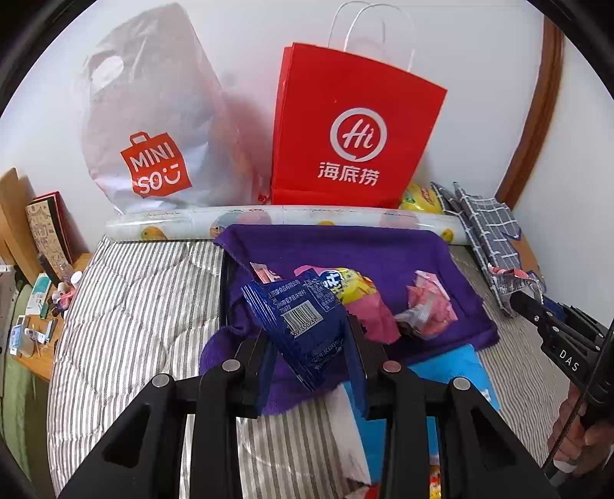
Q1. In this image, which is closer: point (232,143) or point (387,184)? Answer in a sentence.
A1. Between point (232,143) and point (387,184), the one that comes first in depth is point (232,143).

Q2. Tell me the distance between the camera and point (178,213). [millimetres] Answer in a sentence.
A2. The distance from the camera to point (178,213) comes out to 279 millimeters.

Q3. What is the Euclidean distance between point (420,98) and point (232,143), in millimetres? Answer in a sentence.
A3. Point (420,98) and point (232,143) sit about 274 millimeters from each other.

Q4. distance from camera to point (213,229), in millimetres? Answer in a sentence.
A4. Looking through the camera, point (213,229) is about 293 millimeters away.

